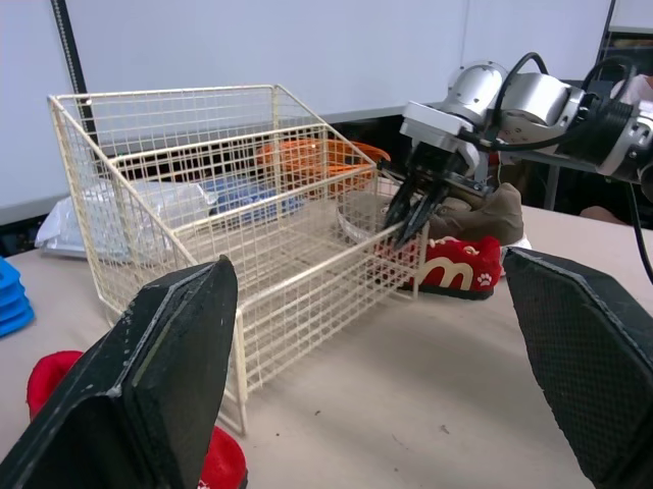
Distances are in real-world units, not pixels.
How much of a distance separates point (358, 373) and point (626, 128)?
0.296 metres

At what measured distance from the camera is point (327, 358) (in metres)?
0.364

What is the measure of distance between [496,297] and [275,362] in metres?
0.269

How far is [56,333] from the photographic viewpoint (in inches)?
15.34

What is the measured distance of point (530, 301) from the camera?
0.088 m

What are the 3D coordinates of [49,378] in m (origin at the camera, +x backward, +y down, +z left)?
(-0.282, 0.098, 0.200)

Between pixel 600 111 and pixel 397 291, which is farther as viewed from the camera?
pixel 397 291

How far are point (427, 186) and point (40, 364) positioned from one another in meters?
0.344

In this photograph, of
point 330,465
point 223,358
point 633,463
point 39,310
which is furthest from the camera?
point 39,310

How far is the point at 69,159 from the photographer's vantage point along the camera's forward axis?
0.322 metres

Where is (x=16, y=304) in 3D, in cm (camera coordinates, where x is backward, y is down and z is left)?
(-39.0, 6.1, 31.0)

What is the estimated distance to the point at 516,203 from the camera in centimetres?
48.5

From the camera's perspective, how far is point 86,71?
2.035 feet

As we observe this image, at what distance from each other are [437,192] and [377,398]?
7.41 inches

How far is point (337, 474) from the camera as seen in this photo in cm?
25.8

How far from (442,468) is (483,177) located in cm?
24.7

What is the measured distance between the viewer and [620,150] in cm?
31.8

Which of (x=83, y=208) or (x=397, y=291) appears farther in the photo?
(x=397, y=291)

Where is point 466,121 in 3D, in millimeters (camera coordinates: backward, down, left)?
(-335, -102, -117)

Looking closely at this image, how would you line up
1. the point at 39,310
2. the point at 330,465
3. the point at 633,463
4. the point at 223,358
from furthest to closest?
the point at 39,310, the point at 330,465, the point at 223,358, the point at 633,463

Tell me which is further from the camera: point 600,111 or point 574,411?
point 600,111

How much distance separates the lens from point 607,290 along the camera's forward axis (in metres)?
0.070

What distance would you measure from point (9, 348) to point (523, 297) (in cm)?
45.0
